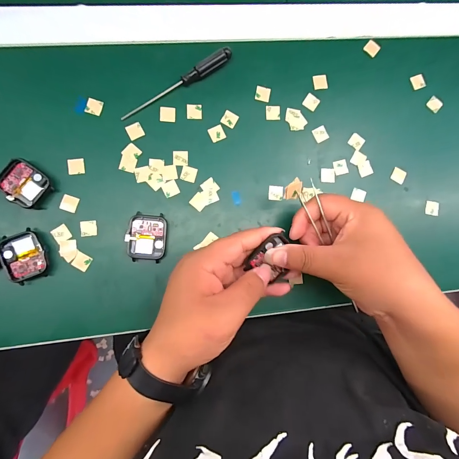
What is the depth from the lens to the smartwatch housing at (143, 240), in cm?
27.8
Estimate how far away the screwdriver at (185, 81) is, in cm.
28.8
